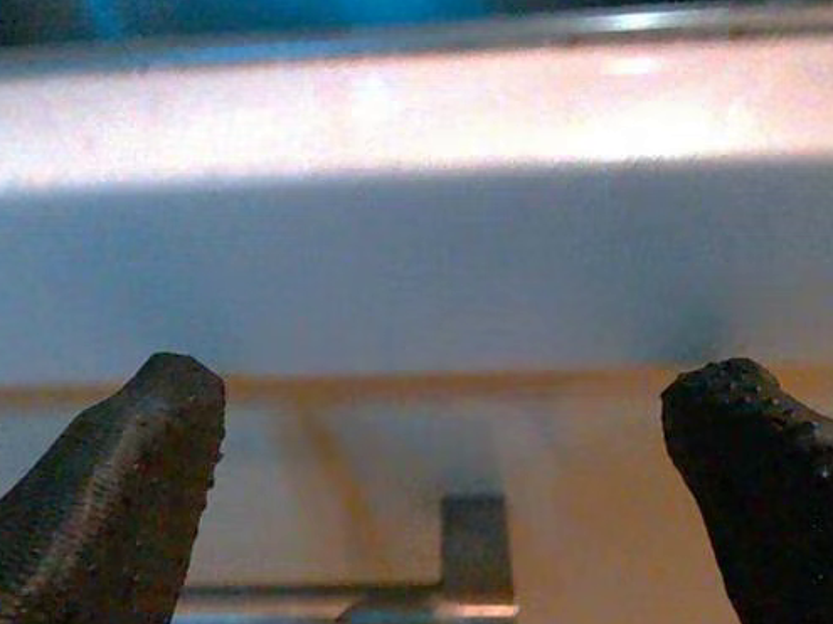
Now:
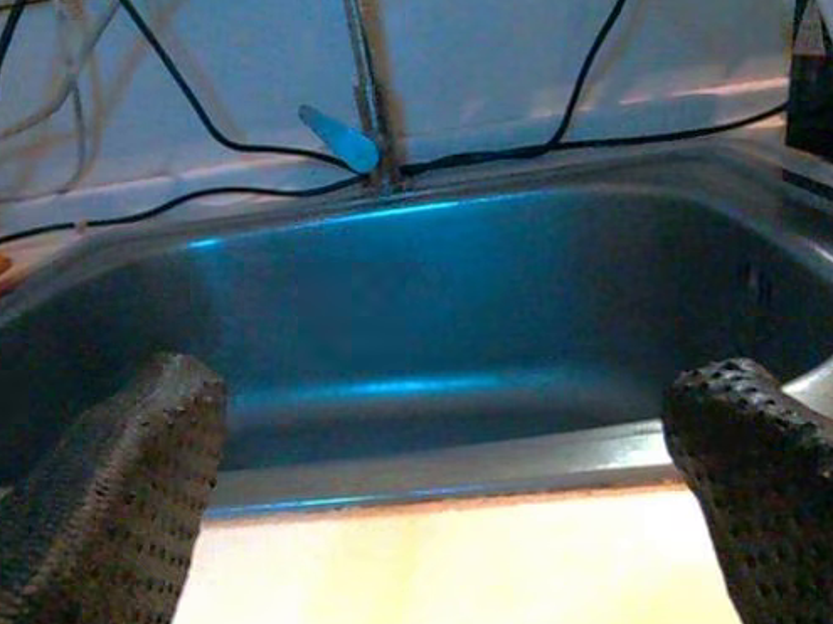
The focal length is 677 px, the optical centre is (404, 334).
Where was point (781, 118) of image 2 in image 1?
out of view
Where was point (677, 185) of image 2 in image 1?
out of view
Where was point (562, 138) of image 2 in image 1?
out of view
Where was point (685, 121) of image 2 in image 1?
out of view
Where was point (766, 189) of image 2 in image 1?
out of view
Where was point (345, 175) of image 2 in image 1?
out of view
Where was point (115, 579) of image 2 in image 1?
on the gripper
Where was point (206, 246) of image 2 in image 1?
out of view
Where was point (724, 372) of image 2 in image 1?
on the gripper
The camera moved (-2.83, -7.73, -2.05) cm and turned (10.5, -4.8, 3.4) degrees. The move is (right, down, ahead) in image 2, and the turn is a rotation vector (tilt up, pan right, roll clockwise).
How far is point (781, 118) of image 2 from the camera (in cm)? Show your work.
In image 1: out of view, so can't triangulate
Depth by eye ≈ 54.2 cm
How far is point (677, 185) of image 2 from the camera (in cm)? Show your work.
In image 1: out of view, so can't triangulate
Depth by eye ≈ 46.5 cm
